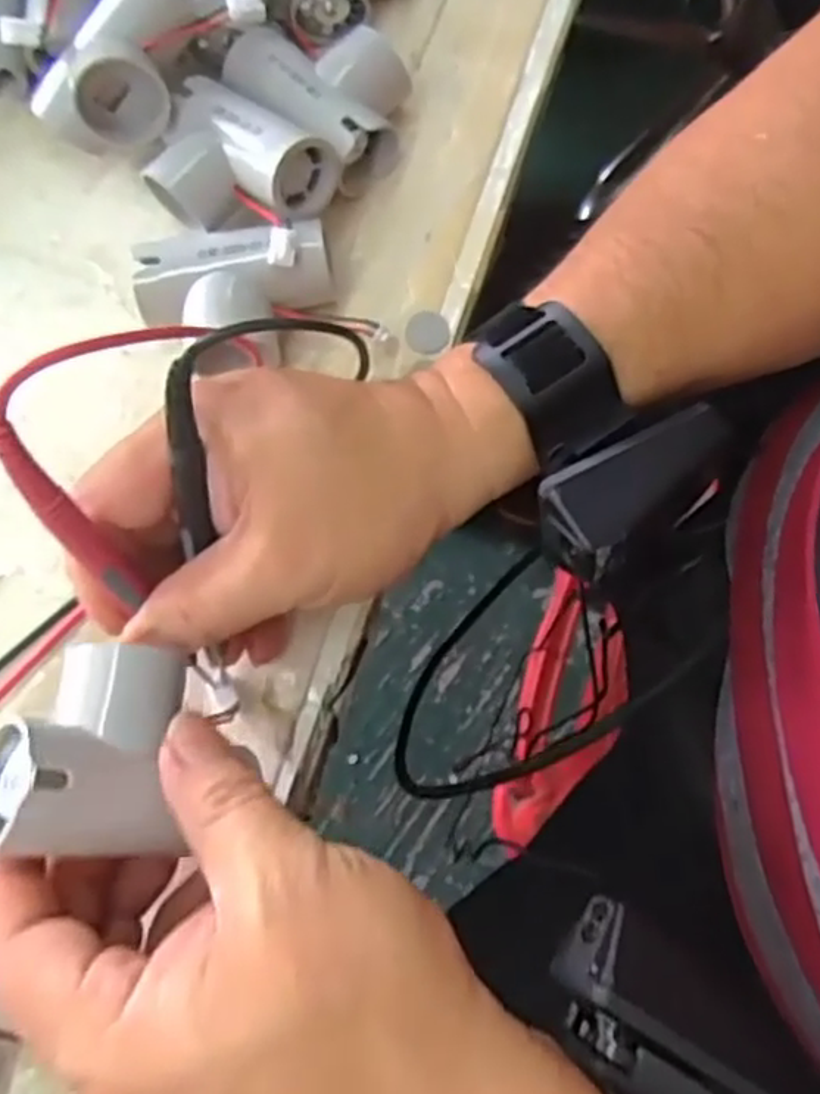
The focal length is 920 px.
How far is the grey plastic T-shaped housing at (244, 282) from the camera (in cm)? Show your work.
Endpoints: (132, 289), (329, 260)
Actual span ~ 7.8 cm
Span in the image = sqrt((329 - 132)**2 + (289 - 260)**2) = 199 px
Distance from the camera = focal length * actual span / span in the image = 920 * 7.8 / 199 = 36.1 cm
